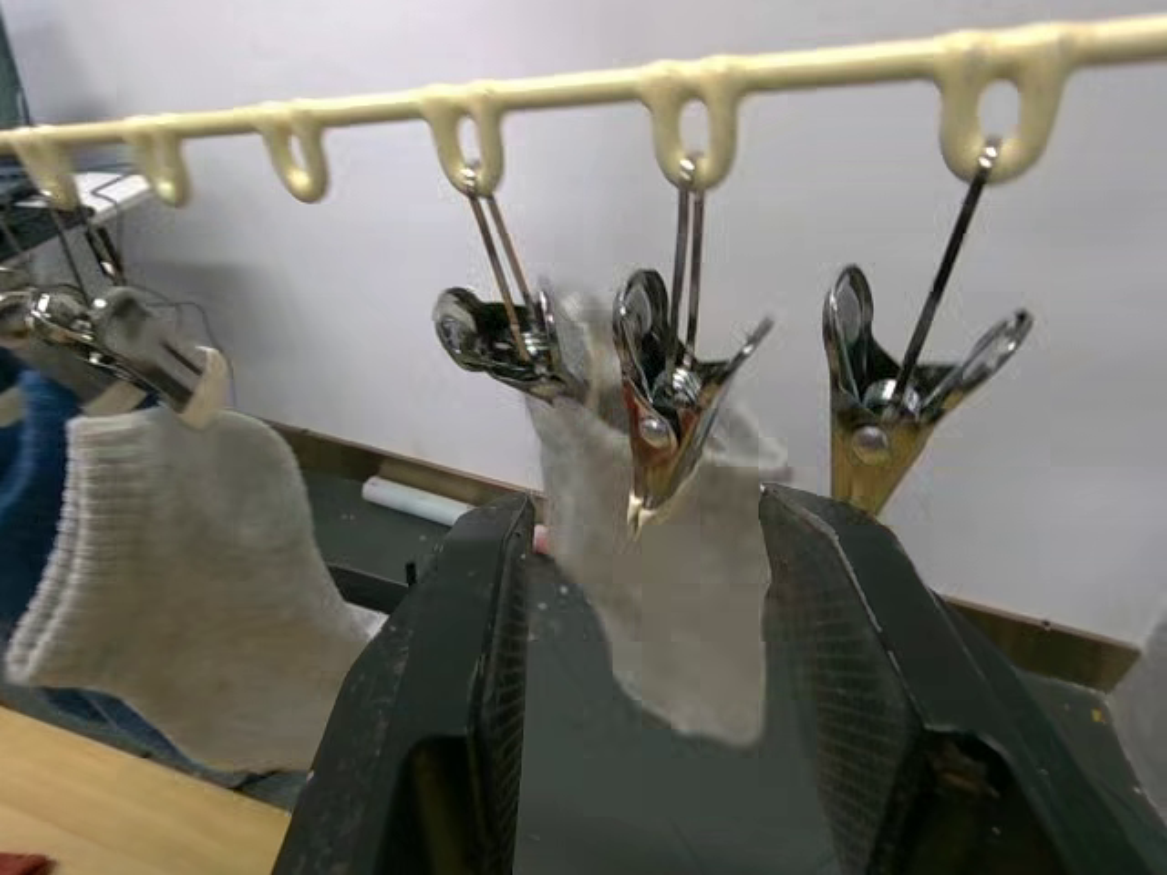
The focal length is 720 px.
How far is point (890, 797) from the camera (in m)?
0.064
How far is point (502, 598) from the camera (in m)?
0.074
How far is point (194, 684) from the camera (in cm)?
22.7
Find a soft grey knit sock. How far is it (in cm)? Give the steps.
Pixel: (188, 600)
Edge pixels: (142, 714), (266, 426)
Span in the image = sqrt((266 - 142)^2 + (714 - 426)^2) = 314 px
Real span ≈ 9.3 cm
Depth = focal length * real span / span in the image = 720 * 9.3 / 314 = 21.3 cm
